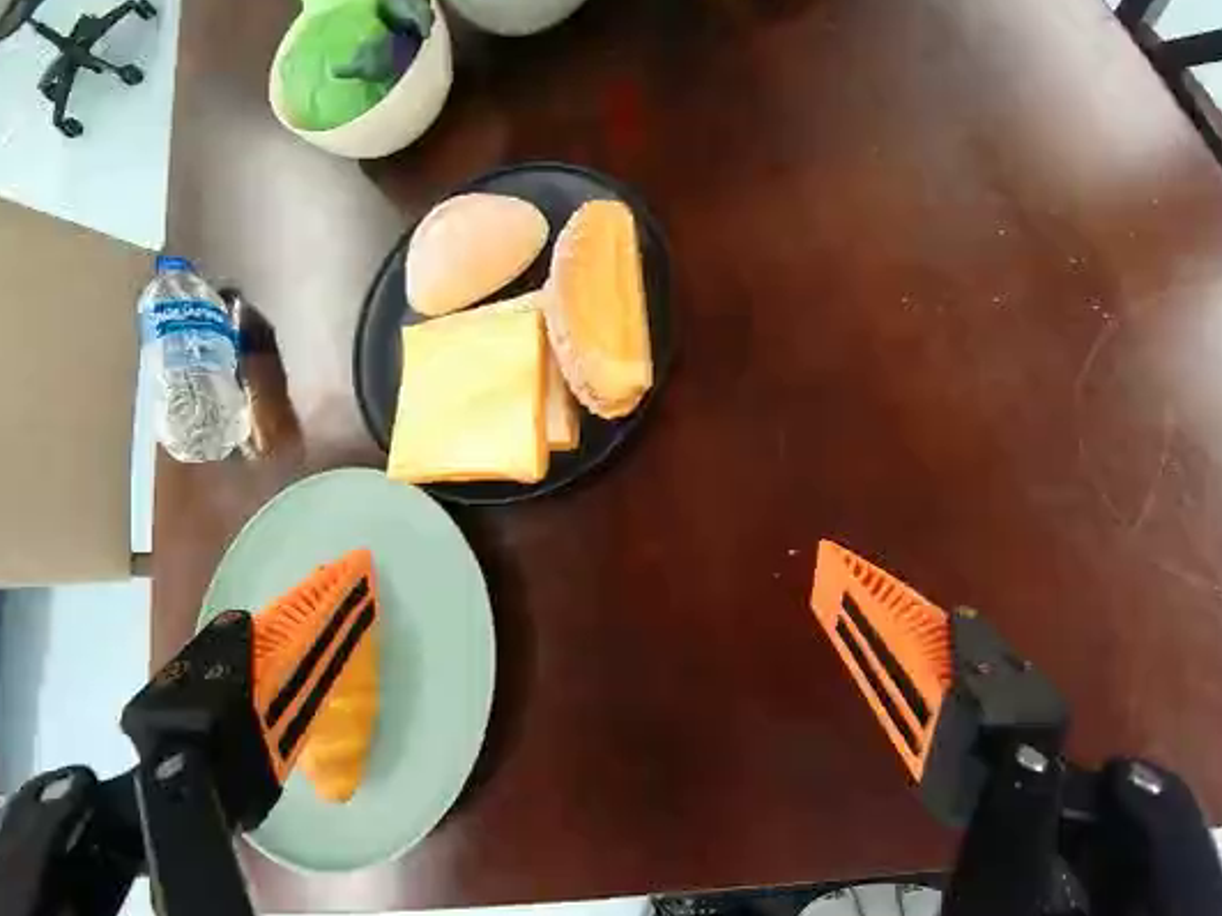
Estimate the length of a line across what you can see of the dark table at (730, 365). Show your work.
Real size ~ 57.1 cm
Edge pixels: (730, 1), (730, 884)
Size in pixels = 884 - 1 = 883 px
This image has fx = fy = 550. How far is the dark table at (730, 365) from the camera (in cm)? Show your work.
Depth = focal length * real size / size in pixels = 550 * 57.1 / 883 = 35.6 cm
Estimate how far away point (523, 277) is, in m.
0.404
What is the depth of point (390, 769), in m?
0.350
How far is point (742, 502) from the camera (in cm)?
32.3
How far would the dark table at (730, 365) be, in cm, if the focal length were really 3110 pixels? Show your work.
Depth = focal length * real size / size in pixels = 3110 * 57.1 / 883 = 201.1 cm
